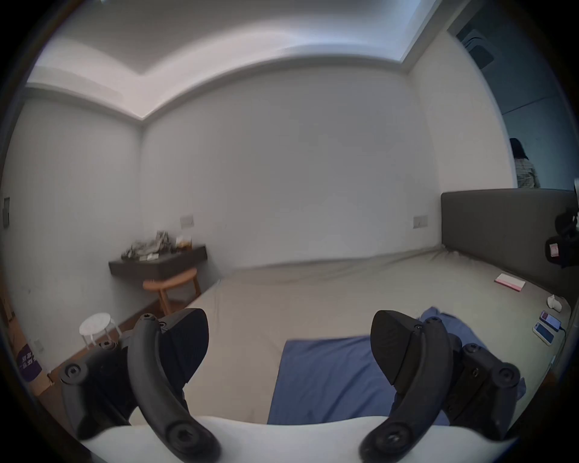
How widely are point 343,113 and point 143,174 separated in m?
2.270

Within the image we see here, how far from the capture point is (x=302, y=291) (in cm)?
93.6

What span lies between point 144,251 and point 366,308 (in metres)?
1.712

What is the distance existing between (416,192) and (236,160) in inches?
63.92

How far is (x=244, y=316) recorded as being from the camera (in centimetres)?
74.0

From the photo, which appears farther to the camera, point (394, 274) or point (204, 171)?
point (204, 171)

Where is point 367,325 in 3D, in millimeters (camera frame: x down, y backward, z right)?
(361, -558, 301)

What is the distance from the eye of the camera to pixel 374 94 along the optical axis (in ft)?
3.755

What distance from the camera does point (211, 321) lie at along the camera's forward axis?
692 mm

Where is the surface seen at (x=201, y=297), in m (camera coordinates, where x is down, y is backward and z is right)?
(0.416, -0.957, -0.566)

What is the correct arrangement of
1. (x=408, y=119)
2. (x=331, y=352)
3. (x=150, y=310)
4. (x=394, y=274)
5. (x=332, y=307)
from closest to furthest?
(x=331, y=352) → (x=332, y=307) → (x=394, y=274) → (x=408, y=119) → (x=150, y=310)

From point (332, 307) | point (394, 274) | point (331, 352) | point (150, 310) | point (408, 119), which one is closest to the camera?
point (331, 352)

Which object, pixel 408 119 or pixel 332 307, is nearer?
pixel 332 307

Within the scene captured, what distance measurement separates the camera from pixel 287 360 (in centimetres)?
45.2

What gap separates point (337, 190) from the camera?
4.337 feet

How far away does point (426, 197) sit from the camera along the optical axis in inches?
48.45

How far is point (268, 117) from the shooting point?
1.285m

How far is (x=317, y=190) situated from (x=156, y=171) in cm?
175.8

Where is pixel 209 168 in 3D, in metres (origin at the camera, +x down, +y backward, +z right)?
(-0.592, -1.406, -0.745)

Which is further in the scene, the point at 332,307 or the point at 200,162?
the point at 200,162

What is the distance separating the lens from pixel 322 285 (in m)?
0.982

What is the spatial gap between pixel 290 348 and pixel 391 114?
188.0 centimetres

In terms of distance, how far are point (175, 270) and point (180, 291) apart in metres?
0.681
